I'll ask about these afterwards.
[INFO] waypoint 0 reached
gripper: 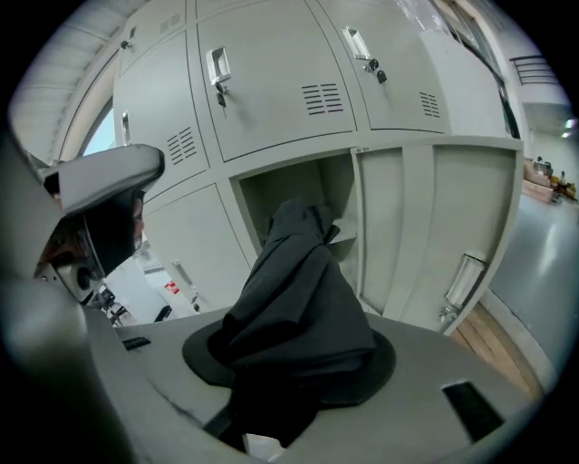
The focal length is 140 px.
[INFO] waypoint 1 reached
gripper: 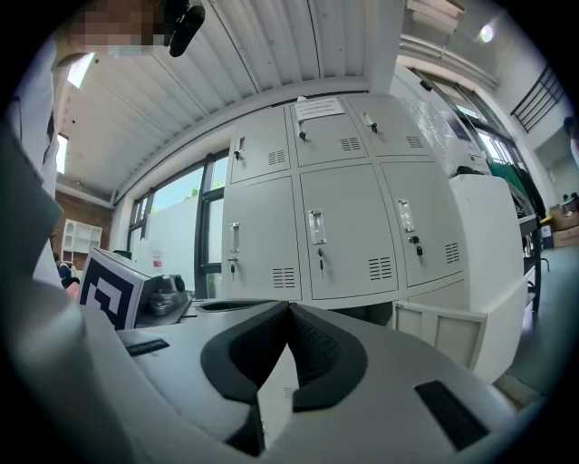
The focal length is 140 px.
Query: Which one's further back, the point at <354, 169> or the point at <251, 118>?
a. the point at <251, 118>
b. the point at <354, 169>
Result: a
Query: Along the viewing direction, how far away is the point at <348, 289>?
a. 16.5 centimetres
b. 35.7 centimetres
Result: b
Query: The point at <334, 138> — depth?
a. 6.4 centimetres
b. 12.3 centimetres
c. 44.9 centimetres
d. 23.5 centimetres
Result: c
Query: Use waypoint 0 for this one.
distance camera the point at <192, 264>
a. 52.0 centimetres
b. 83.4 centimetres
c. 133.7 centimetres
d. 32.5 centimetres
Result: d
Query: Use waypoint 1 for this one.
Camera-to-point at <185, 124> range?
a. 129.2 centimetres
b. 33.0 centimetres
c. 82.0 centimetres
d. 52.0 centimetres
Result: a
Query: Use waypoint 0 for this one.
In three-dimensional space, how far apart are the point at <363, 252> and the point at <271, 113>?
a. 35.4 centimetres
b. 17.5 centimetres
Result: a
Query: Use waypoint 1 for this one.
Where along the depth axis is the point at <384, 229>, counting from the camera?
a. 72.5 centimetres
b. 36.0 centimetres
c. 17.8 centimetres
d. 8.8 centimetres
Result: b
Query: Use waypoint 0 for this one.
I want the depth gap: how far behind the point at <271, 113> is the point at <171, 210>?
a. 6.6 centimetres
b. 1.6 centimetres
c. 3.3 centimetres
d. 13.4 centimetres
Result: a
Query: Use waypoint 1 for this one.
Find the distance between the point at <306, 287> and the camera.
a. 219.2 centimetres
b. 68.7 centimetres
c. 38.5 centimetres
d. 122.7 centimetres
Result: c
